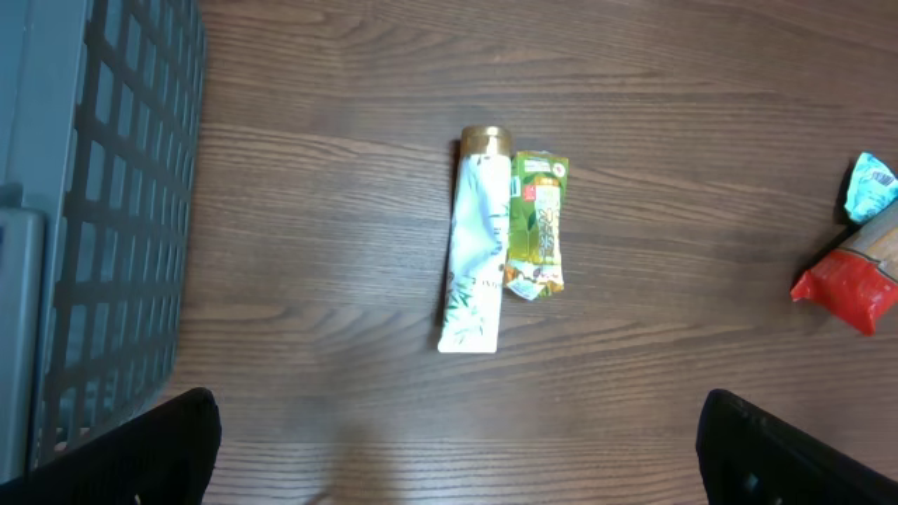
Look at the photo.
Operator: Tell me how long the green packet at <535, 279> is, end to end.
[A] 58.7 centimeters
[B] 14.0 centimeters
[C] 36.4 centimeters
[D] 22.6 centimeters
Robot: B
Operator: Quick check: width of the green packet at <535, 279>?
[A] 2.5 centimeters
[B] 4.4 centimeters
Robot: B
Operator: Estimate the distance that separates the teal packet at <872, 187> and the green packet at <535, 279>.
[A] 92.9 centimeters
[B] 376.2 centimeters
[C] 187.0 centimeters
[D] 46.2 centimeters
Robot: D
